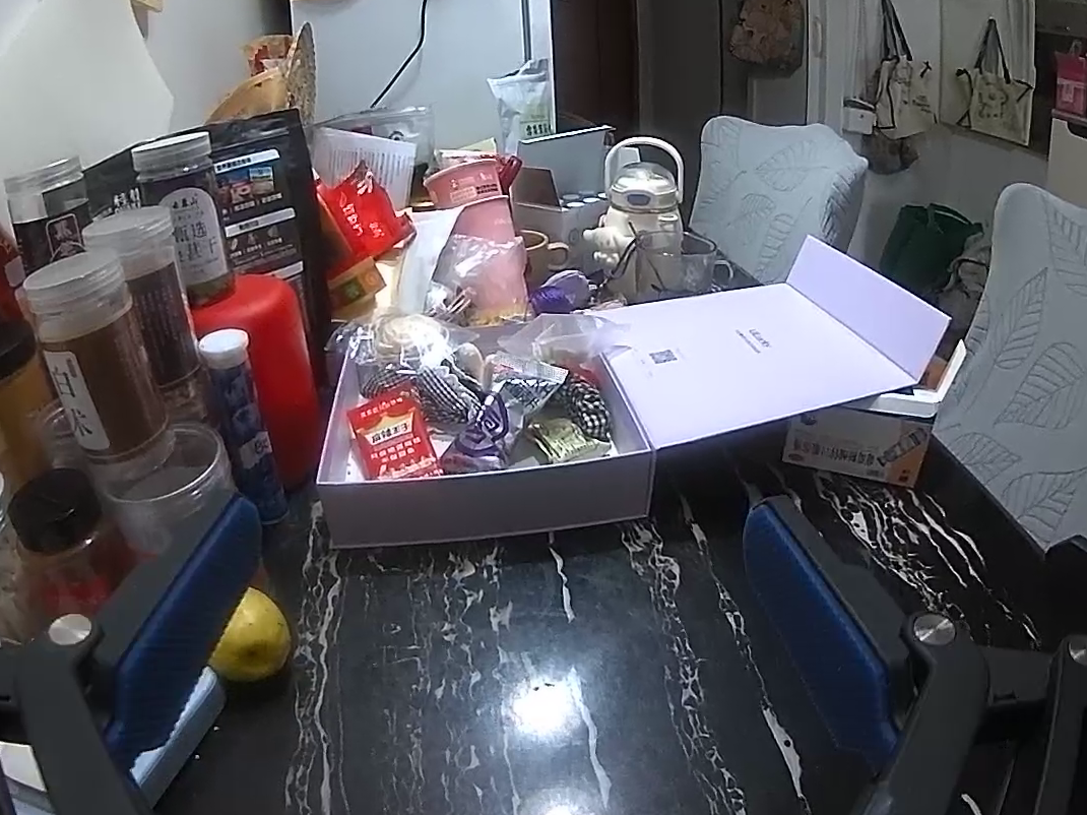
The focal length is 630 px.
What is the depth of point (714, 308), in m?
0.56
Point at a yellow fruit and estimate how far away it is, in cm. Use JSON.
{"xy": [251, 645], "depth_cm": 27.9}
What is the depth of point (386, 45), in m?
1.10
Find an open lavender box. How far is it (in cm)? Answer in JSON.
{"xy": [480, 508], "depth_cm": 39.7}
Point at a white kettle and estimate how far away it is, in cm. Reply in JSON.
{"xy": [637, 213], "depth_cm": 70.5}
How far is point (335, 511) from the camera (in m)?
0.39
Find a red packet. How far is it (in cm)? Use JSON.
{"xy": [393, 437], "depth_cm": 47.6}
